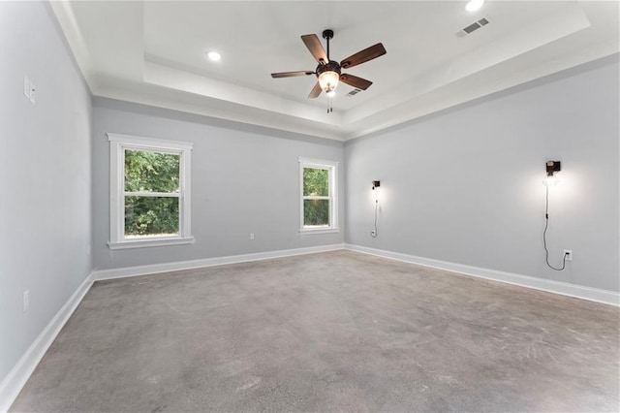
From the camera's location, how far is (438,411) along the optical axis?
148cm

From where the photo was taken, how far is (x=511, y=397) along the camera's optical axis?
1581mm

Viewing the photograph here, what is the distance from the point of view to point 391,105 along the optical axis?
4.97 meters

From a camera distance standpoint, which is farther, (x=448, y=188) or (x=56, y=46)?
(x=448, y=188)

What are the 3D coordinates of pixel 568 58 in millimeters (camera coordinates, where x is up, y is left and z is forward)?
(1850, -3234, 3346)

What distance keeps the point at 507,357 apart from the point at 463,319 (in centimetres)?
67

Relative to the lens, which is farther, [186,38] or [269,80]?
[269,80]

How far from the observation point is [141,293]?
347 cm

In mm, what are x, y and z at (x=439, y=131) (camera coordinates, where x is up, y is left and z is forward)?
(1373, -2366, 4887)

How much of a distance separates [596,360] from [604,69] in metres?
3.28

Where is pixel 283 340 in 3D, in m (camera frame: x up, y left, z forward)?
(-1.13, 0.22, 2.25)

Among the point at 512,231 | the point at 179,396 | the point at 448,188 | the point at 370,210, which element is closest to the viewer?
the point at 179,396

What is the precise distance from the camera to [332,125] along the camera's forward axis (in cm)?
607

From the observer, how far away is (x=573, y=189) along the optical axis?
336cm

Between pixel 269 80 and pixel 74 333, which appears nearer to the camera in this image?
pixel 74 333

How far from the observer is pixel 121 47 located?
319cm

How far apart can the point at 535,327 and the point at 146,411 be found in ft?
10.4

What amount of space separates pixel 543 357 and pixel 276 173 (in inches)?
197

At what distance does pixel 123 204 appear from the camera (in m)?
4.36

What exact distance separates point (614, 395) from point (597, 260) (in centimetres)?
230

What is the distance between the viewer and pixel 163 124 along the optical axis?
184 inches

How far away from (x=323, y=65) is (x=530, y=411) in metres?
3.38

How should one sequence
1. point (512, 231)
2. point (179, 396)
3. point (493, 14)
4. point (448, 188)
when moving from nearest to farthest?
1. point (179, 396)
2. point (493, 14)
3. point (512, 231)
4. point (448, 188)
